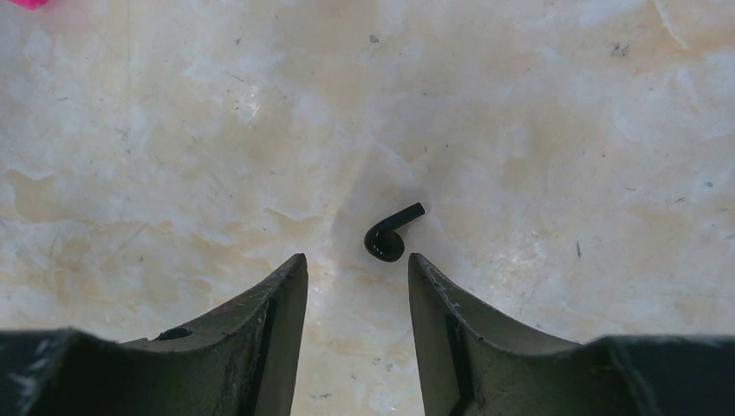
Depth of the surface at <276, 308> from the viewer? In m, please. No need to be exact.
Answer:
~0.09 m.
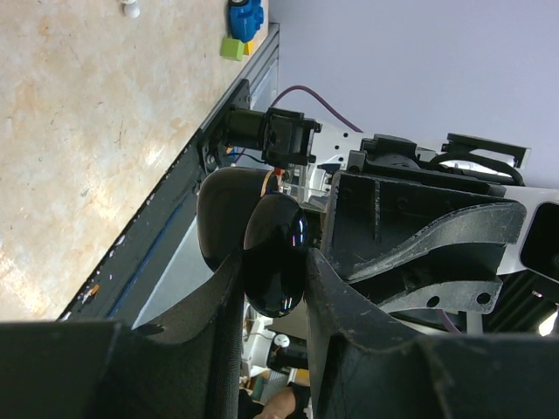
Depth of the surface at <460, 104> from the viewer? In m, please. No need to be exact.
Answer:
~0.80 m.
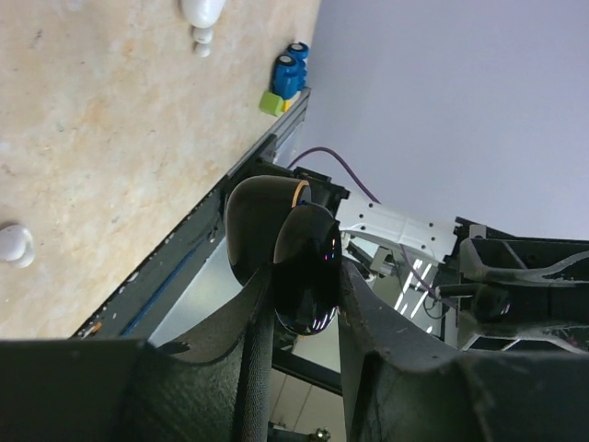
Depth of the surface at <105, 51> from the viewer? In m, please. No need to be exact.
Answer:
~0.25 m.
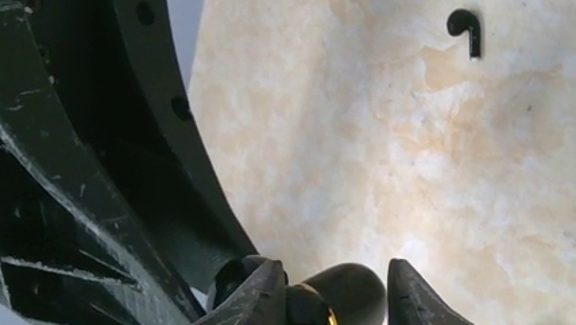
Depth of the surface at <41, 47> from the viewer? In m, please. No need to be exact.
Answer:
~0.19 m.
